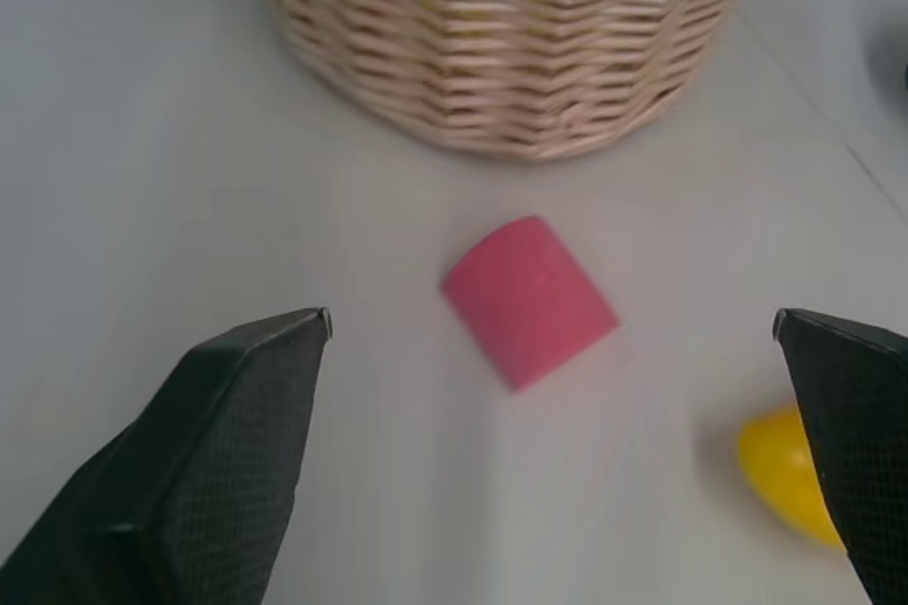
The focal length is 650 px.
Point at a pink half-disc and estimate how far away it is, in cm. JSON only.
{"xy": [521, 292], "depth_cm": 22.7}
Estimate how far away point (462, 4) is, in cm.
19.2
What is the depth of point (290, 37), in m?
0.247
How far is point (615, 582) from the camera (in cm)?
20.7
